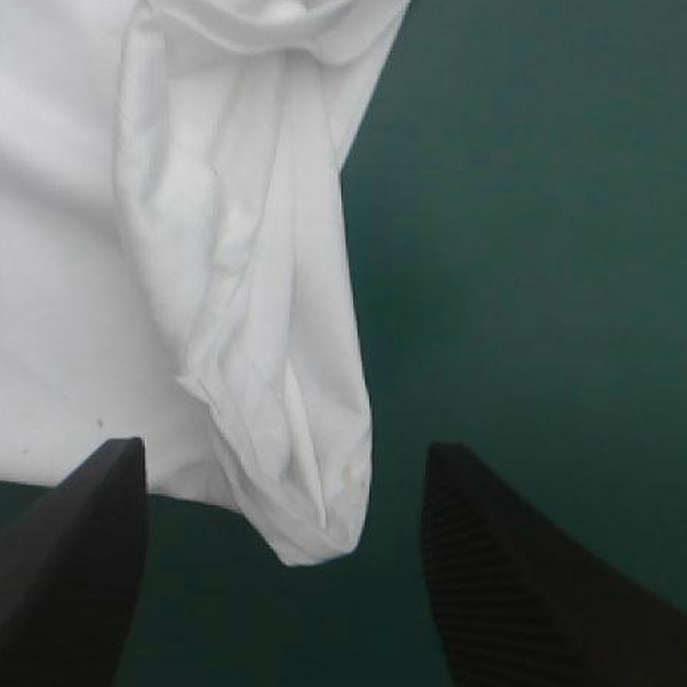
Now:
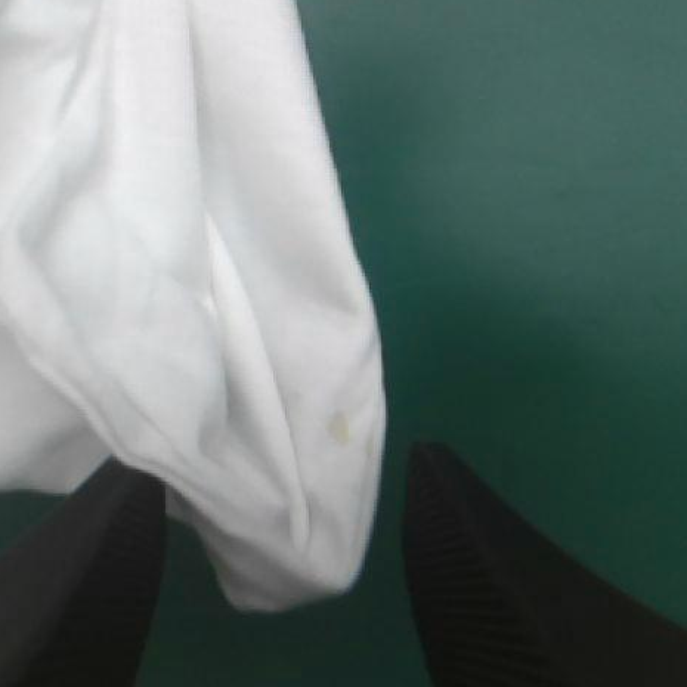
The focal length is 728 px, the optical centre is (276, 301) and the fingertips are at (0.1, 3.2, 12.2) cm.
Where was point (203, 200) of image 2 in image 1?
[287, 348]
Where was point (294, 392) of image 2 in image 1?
[324, 454]
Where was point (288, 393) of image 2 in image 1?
[321, 454]
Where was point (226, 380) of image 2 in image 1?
[290, 445]
